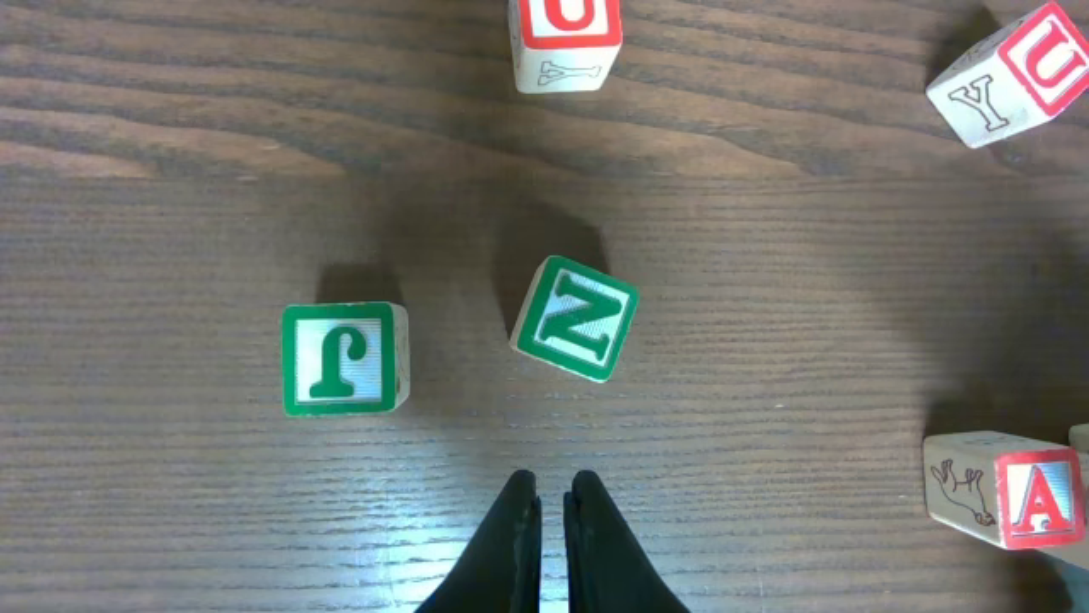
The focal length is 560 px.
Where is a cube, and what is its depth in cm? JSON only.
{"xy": [346, 339], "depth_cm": 14.9}
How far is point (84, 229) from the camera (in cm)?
17.1
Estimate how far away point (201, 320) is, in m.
0.174
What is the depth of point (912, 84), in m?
0.207
